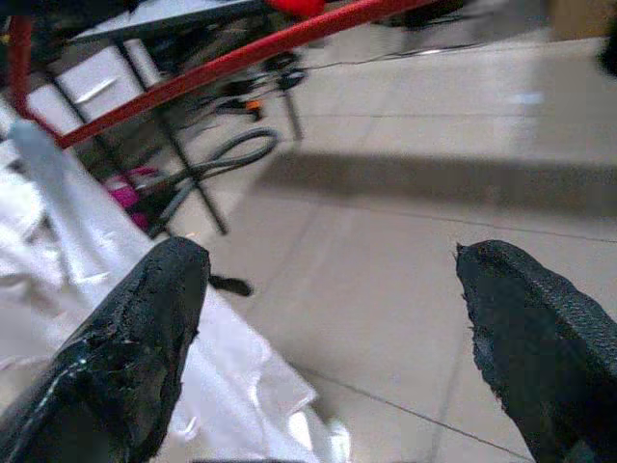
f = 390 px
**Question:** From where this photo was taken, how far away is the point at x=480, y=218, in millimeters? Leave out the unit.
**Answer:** 1076

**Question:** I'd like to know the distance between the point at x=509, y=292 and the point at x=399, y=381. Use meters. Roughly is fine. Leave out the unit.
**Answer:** 0.85

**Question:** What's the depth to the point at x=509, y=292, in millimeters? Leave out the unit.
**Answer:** 80

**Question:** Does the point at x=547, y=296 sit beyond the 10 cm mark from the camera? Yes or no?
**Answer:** no

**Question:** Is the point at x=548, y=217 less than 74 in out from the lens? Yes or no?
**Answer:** yes

